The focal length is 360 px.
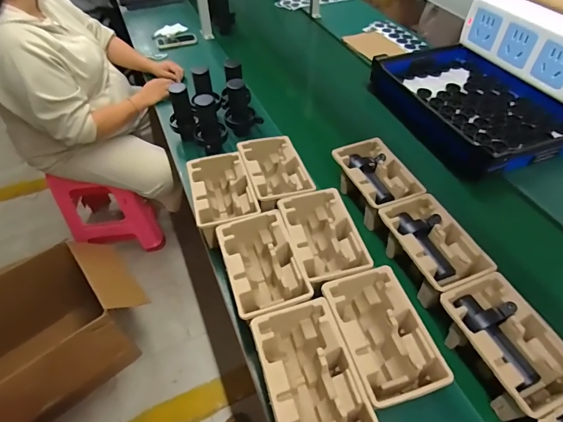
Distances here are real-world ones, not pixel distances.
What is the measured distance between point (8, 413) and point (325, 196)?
1.070 meters

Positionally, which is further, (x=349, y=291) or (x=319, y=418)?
(x=349, y=291)

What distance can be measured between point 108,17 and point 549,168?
2.097 m

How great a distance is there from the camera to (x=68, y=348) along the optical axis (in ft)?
3.516

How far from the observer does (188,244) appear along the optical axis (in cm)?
171.3

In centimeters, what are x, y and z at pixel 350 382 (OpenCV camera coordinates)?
(11.2, 27.9, 58.4)

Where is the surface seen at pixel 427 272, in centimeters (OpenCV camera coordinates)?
(29.2, 12.3, 71.5)

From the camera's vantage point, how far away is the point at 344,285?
0.698 metres

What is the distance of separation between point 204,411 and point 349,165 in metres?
1.042

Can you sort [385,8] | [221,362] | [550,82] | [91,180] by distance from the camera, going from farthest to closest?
[385,8] → [221,362] → [91,180] → [550,82]

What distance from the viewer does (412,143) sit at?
1.238m

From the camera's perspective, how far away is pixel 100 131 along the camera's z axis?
116.2 centimetres

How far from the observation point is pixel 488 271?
71.5cm

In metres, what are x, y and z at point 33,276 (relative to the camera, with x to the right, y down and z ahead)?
(-0.916, 0.242, 1.329)

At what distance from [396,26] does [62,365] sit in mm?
1756

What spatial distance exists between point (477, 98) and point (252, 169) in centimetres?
84.2

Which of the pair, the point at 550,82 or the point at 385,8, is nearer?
the point at 550,82

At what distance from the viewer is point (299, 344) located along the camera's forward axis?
2.295 feet

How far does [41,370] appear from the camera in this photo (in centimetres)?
103.0

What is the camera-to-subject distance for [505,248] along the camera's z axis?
102.8 centimetres

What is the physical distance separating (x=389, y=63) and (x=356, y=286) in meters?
0.903

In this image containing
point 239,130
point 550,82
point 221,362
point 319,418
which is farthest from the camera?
point 221,362

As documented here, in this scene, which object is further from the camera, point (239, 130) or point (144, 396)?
point (144, 396)
